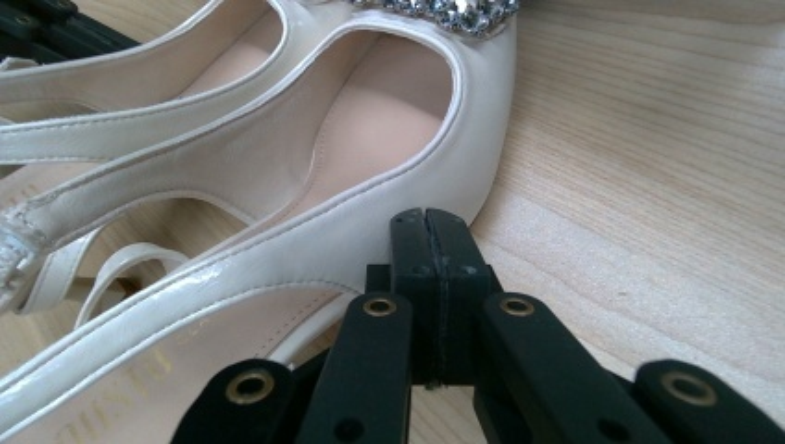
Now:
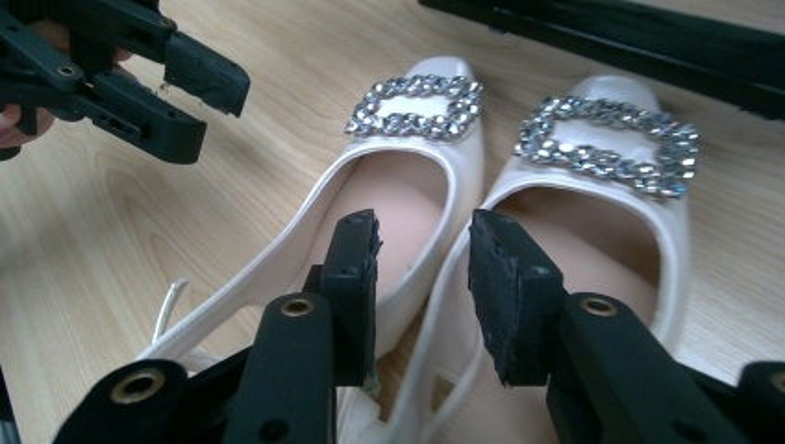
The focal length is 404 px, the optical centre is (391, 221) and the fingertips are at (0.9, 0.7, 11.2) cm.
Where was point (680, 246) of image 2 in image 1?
[476, 84]
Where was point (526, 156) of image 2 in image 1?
[349, 0]
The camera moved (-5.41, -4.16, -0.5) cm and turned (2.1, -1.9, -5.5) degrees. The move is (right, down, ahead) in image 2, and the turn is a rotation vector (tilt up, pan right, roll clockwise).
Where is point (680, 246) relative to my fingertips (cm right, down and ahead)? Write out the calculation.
Same point in image 1: (476, 84)
Lens distortion: small
With the camera's turn undone = (476, 84) rotated by (-2.1, 1.9, 5.5) degrees = (501, 109)
Parallax in x = 501 - 680 = -179 px
Pixels from centre = 501 - 391 = 110 px
Depth = (focal length · move right - pixels from centre · move ahead) / parallax = (404 · (-5.41) - 110 · (-0.5)) / (-179) = (-2185.64 - (-55)) / (-179) = -2130.64 / (-179) = 11.9 cm
Right of the camera = (x - centre x) · depth / focal length = (680 - 391) · 11.9 / 404 = 8.5 cm
Down from the camera = (y - centre y) · depth / focal length = (246 - 221) · 11.9 / 404 = 0.7 cm
From the fingertips = (right, down, depth) - fingertips = (8.5, 0.7, 11.9) - (0.9, 0.7, 11.2) = (7.6, 0.0, 0.7) cm
Between the fingers? no
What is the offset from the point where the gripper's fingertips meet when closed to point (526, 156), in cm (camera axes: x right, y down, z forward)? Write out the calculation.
Same point in image 1: (349, 0)
Lens distortion: small
With the camera's turn undone = (349, 0) rotated by (-2.1, 1.9, 5.5) degrees = (383, 17)
Parallax in x = 383 - 526 = -143 px
Pixels from centre = 383 - 391 = -8 px
Depth = (focal length · move right - pixels from centre · move ahead) / parallax = (404 · (-5.41) - (-8) · (-0.5)) / (-143) = (-2185.64 - 4) / (-143) = -2189.64 / (-143) = 15.3 cm
Right of the camera = (x - centre x) · depth / focal length = (526 - 391) · 15.3 / 404 = 5.1 cm
Down from the camera = (y - centre y) · depth / focal length = (156 - 221) · 15.3 / 404 = -2.5 cm
From the fingertips = (right, down, depth) - fingertips = (5.1, -2.5, 15.3) - (0.9, 0.7, 11.2) = (4.2, -3.2, 4.1) cm
Between the fingers? no
